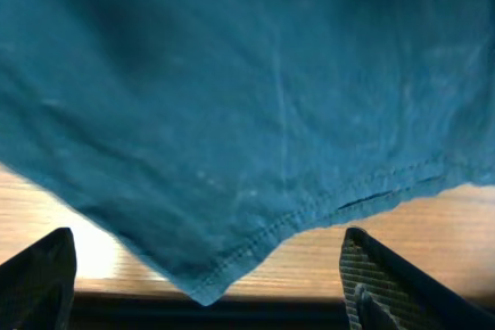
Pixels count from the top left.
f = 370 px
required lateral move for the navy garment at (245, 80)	Right.
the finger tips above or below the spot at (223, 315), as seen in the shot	Above.
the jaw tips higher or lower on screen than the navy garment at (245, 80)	Lower.
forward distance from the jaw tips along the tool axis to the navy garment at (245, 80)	0.05 m.
